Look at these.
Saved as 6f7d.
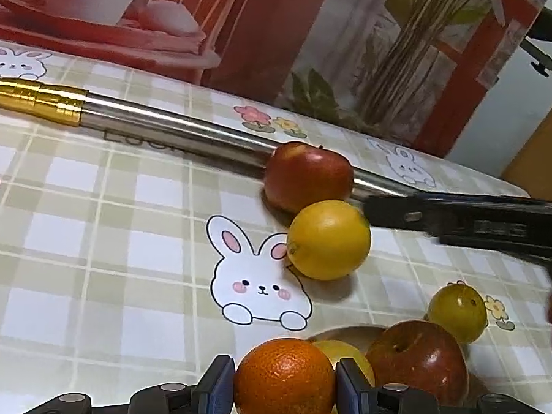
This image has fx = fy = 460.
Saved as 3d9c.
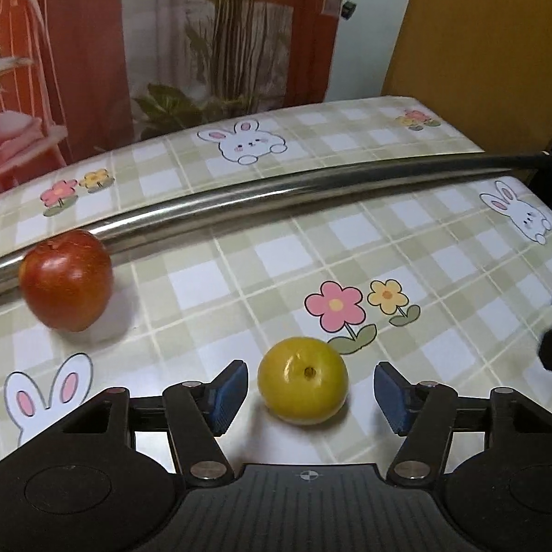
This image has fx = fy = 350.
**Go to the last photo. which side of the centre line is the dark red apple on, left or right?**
Left

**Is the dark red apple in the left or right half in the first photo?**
Right

